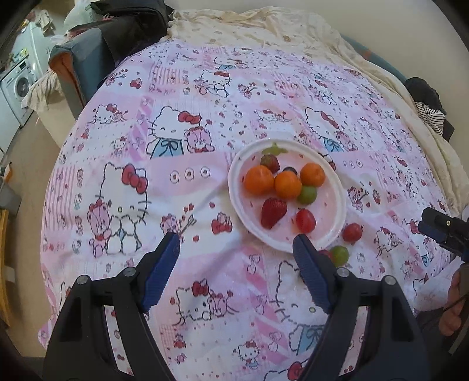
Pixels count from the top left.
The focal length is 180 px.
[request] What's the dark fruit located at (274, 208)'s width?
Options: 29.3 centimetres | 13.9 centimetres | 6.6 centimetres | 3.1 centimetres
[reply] 3.1 centimetres
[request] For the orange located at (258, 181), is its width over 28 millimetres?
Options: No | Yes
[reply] Yes
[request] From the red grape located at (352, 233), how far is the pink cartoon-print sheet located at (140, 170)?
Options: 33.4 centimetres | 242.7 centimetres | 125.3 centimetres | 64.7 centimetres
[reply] 33.4 centimetres
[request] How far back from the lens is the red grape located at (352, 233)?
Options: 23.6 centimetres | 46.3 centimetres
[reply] 23.6 centimetres
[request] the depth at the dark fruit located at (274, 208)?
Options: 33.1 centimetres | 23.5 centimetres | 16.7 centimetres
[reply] 23.5 centimetres
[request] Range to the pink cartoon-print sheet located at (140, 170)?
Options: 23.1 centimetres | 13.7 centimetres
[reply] 23.1 centimetres
